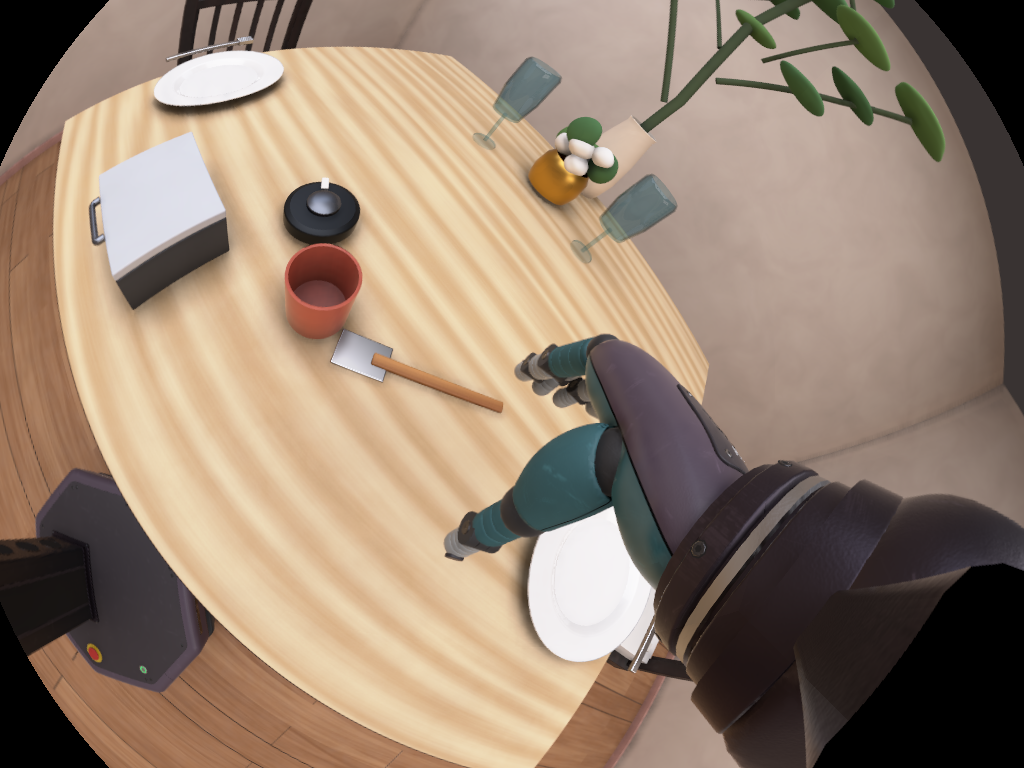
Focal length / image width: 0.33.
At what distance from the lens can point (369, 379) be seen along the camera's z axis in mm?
295

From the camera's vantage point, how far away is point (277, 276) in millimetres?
263

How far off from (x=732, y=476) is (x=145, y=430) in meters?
0.367

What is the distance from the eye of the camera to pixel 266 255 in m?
0.259

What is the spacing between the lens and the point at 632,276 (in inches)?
27.25

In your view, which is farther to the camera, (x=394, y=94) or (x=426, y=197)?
(x=394, y=94)

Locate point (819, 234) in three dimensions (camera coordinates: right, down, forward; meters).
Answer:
(1.656, -0.805, 1.132)

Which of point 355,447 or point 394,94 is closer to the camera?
point 355,447

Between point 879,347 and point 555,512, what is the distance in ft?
8.109

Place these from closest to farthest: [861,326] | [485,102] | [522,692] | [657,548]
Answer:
[657,548]
[522,692]
[485,102]
[861,326]

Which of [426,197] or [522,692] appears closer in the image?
[522,692]

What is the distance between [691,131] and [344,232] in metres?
1.899

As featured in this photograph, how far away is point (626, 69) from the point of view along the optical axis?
3.908ft

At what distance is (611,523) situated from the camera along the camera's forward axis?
0.412 m

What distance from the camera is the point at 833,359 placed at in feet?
4.612

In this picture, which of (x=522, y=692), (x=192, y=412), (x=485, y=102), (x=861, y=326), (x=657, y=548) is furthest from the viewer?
(x=861, y=326)

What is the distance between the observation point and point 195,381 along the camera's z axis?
0.636 ft

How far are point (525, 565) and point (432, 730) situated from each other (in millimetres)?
217

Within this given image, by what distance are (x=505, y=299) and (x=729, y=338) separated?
6.484 ft

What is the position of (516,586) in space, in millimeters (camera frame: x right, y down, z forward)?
(5, 215, 311)

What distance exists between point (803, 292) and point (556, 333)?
1898 mm

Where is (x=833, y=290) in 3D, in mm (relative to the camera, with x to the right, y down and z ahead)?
(1827, -531, 1227)

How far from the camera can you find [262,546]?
0.633ft
